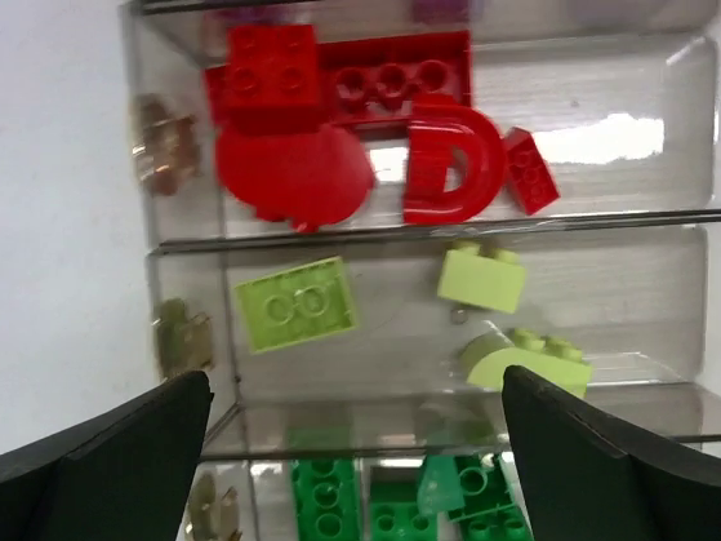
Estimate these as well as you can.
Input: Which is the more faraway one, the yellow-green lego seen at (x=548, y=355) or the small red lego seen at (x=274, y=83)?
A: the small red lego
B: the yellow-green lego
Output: B
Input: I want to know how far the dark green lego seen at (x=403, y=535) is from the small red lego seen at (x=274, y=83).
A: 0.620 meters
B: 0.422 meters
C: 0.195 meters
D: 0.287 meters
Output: C
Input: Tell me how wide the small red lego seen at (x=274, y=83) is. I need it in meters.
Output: 0.032 meters
